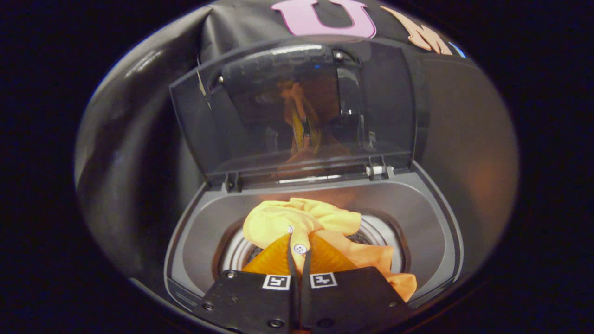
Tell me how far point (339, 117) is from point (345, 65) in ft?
0.256

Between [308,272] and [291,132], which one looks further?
[291,132]

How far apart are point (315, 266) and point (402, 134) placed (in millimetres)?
207

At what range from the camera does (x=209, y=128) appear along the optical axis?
7.33 inches

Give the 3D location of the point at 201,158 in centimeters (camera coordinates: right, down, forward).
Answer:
(-17.2, -2.8, 21.9)

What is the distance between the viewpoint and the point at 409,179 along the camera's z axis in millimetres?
182

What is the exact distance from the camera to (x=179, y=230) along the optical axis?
0.159 meters

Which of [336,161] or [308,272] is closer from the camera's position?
[308,272]

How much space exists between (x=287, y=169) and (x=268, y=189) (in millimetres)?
44

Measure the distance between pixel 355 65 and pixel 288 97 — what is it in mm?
94

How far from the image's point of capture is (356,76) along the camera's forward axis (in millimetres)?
134

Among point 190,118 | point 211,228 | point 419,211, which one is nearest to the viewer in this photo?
point 419,211

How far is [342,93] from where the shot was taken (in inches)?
5.93

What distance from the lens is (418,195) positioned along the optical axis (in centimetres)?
15.7

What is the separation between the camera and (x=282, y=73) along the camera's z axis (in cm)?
13.4

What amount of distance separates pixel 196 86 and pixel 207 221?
23.8 cm

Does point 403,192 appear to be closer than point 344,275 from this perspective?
No

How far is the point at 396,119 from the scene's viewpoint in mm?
163

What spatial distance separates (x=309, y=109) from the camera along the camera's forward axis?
16.7 cm

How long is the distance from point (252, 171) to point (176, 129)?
0.257 m

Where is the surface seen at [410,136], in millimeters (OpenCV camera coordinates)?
(157, -61, 171)

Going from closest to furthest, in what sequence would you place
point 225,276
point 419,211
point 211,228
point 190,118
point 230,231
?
point 225,276 < point 419,211 < point 190,118 < point 211,228 < point 230,231

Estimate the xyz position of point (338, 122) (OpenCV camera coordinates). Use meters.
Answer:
(0.045, -0.072, 0.176)
